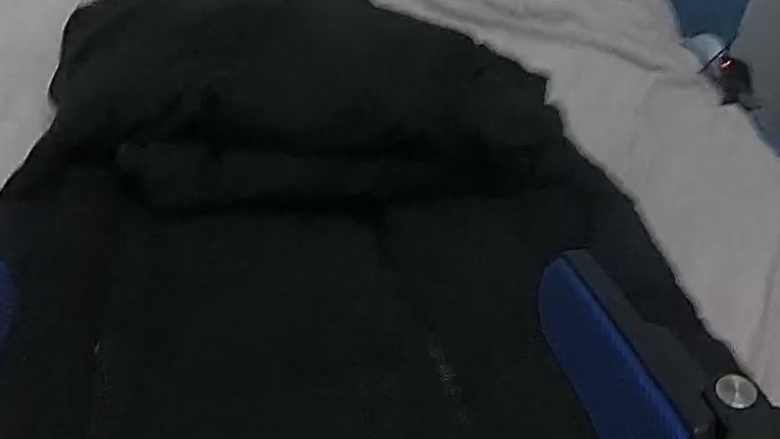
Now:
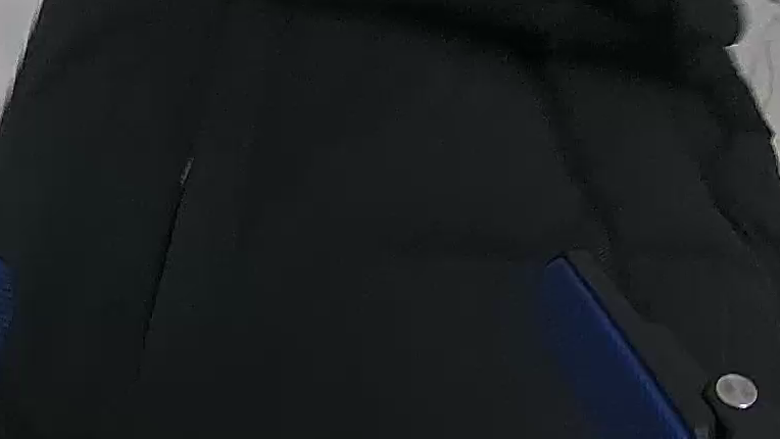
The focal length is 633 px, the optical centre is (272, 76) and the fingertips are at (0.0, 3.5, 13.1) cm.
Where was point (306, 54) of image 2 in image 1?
[170, 255]
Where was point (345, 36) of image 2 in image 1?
[199, 235]
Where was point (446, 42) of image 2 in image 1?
[280, 221]
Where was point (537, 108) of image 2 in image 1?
[372, 252]
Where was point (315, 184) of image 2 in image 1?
[186, 346]
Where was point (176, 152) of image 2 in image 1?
[86, 340]
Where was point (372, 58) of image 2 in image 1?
[220, 248]
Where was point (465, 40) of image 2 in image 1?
[296, 216]
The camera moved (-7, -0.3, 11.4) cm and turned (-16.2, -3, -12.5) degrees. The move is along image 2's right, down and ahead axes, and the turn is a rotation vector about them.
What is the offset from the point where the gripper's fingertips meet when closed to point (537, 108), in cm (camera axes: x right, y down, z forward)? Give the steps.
Match in image 1: (372, 252)
Lens distortion: too large to triangulate
Depth: about 30.9 cm
Right of the camera: about 13.8 cm
Down from the camera: about 1.7 cm
Offset = (right, down, depth) - fingertips = (13.8, 1.7, 30.9) - (0.0, 3.5, 13.1) = (13.8, -1.8, 17.8) cm
Between the fingers? no
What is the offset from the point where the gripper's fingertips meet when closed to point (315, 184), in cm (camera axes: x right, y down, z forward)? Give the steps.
Match in image 1: (186, 346)
Lens distortion: too large to triangulate
Depth: about 24.4 cm
Right of the camera = (x - centre x) * depth / focal length = (315 - 272) * 24.4 / 633 = 1.7 cm
Down from the camera = (y - centre y) * depth / focal length = (184 - 76) * 24.4 / 633 = 4.2 cm
Offset = (right, down, depth) - fingertips = (1.7, 4.2, 24.4) - (0.0, 3.5, 13.1) = (1.7, 0.7, 11.3) cm
Between the fingers? no
